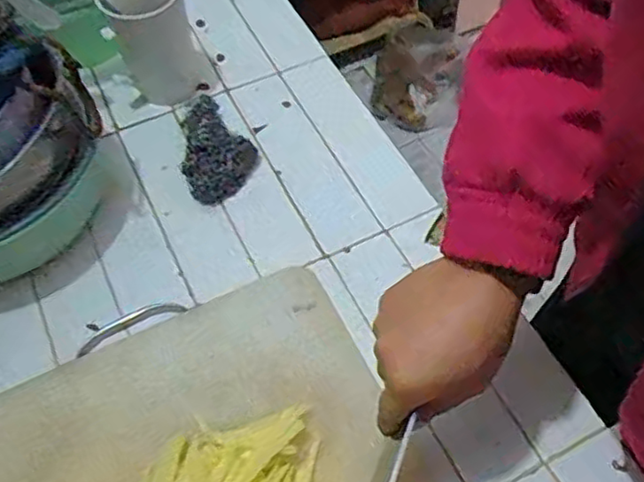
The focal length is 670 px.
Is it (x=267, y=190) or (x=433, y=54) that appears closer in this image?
(x=267, y=190)

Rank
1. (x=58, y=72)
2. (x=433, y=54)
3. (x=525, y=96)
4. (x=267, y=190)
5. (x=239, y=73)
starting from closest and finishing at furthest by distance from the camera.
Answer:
(x=525, y=96)
(x=58, y=72)
(x=267, y=190)
(x=239, y=73)
(x=433, y=54)

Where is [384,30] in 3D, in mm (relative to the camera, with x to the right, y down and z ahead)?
(164, -556, 1760)

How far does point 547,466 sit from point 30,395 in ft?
1.308

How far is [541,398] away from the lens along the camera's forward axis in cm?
51.3

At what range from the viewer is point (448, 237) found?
399 mm

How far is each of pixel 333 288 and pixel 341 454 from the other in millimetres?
144

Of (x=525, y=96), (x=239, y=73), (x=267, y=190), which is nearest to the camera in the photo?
(x=525, y=96)

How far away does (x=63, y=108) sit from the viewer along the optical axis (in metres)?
0.543

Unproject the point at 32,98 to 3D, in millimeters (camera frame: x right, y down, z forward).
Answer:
(-220, -109, 524)

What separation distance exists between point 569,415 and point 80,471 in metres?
0.371

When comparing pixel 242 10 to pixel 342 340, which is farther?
pixel 242 10

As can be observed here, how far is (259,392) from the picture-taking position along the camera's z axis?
1.731ft

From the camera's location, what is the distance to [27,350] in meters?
0.587

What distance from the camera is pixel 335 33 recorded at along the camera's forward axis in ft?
5.697

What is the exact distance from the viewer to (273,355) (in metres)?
0.543

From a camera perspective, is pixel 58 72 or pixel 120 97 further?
pixel 120 97

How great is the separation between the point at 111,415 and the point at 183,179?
0.749ft

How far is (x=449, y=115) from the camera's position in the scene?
5.366 ft

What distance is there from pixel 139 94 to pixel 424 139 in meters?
1.020

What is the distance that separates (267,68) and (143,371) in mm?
369

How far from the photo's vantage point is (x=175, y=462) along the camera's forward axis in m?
0.479

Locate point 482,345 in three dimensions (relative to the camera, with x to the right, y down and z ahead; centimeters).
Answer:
(9.3, 6.1, 38.2)
